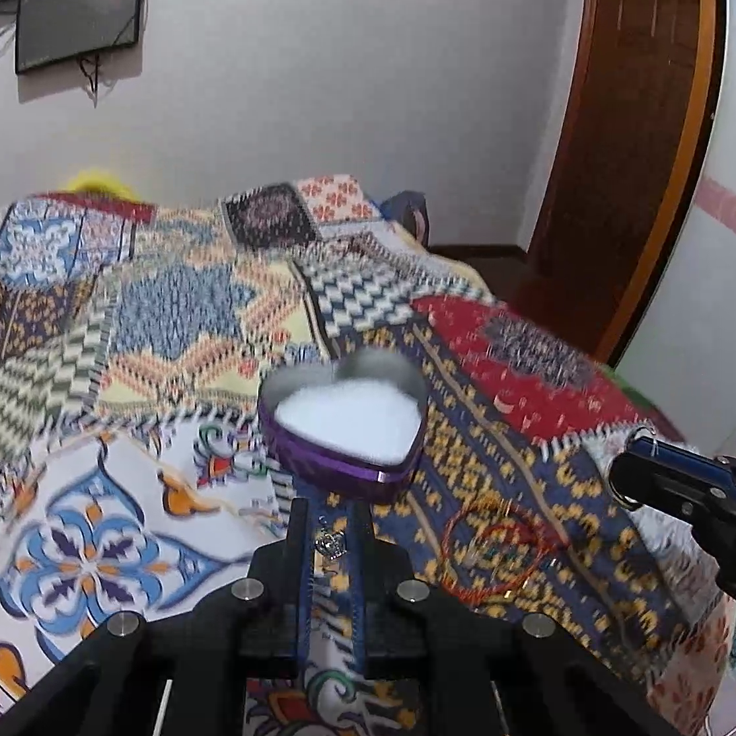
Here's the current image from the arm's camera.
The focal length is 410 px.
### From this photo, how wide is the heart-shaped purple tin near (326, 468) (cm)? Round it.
About 9 centimetres

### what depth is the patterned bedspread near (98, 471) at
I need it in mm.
About 179 millimetres

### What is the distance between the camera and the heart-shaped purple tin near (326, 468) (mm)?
About 208 millimetres

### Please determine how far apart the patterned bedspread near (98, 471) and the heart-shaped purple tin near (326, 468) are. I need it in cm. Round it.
About 12 centimetres

